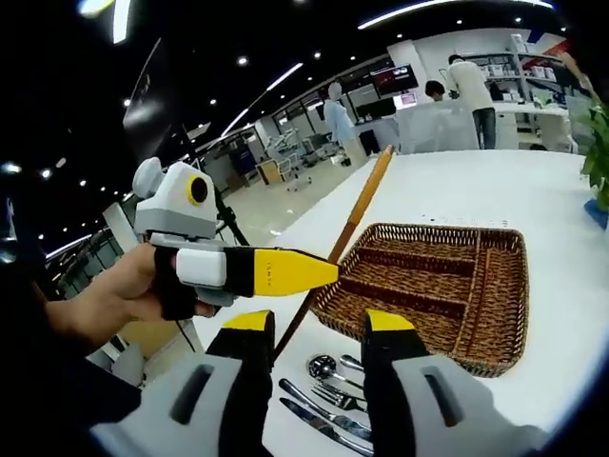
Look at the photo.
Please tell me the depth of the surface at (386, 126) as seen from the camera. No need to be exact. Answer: 3.5 metres.
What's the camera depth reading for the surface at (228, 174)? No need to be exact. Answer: Roughly 5.7 metres from the viewpoint.
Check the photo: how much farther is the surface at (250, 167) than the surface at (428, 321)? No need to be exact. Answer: The surface at (250, 167) is 5.4 metres farther back.
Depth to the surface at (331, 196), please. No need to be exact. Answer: I'd say 0.9 metres.
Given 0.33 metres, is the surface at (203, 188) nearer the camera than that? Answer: yes
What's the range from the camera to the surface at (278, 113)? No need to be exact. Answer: 5.6 metres, roughly.
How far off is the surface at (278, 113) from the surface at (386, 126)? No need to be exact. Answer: It's about 3.7 metres.
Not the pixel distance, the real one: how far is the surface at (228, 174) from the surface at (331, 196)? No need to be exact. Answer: Just about 5.7 metres.
